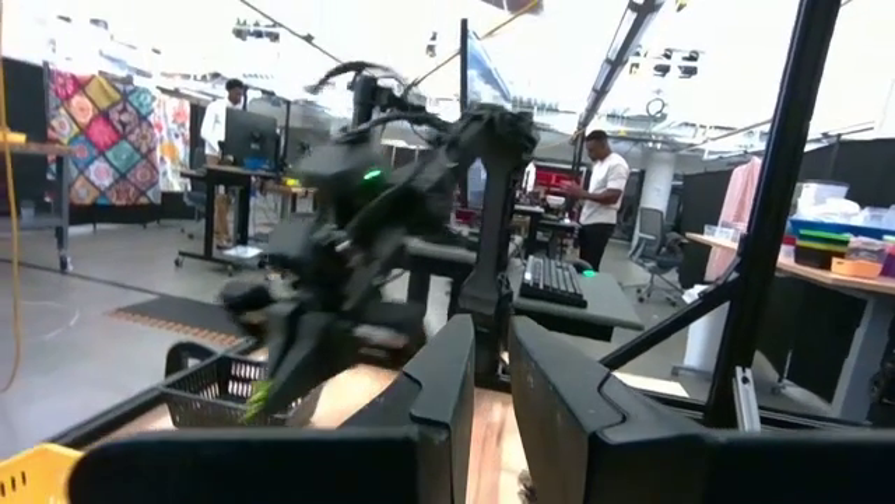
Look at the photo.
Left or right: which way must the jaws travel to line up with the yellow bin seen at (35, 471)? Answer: left
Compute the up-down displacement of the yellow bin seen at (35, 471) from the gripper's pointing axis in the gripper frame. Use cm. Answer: 22.7 down
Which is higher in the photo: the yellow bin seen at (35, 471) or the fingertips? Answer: the fingertips
